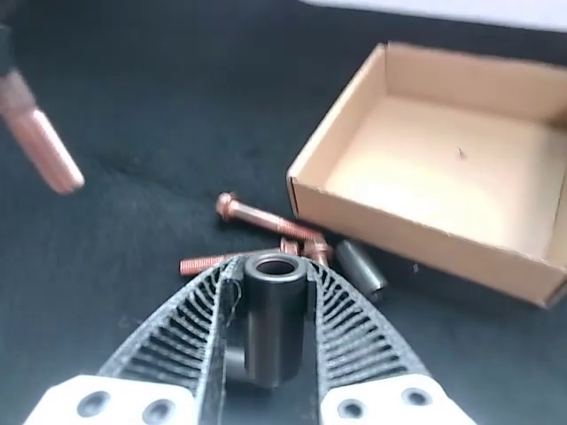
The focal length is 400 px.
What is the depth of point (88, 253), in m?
0.282
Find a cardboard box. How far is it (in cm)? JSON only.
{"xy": [434, 163], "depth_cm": 27.5}
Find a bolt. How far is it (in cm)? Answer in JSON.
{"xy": [315, 250], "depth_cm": 23.4}
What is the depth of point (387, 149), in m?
0.290
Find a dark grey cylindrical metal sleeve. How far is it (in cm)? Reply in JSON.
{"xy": [275, 276], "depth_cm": 11.5}
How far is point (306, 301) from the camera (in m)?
0.120
